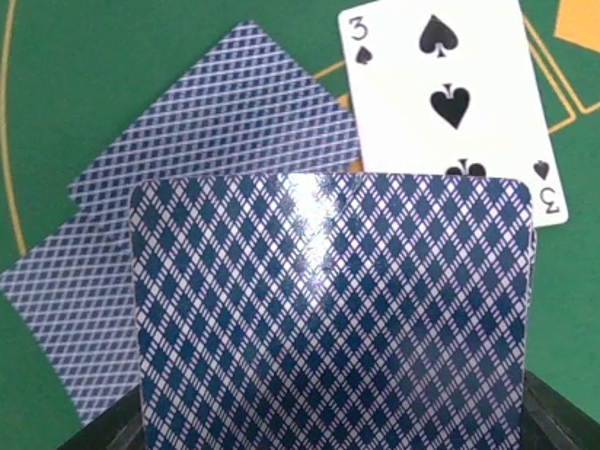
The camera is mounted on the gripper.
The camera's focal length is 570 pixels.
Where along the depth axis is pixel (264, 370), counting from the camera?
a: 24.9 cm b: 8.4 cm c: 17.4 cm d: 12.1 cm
b

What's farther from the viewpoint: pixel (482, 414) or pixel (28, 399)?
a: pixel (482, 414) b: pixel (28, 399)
b

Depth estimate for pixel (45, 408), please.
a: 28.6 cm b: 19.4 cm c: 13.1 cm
b

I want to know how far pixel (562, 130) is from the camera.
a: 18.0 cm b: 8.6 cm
a

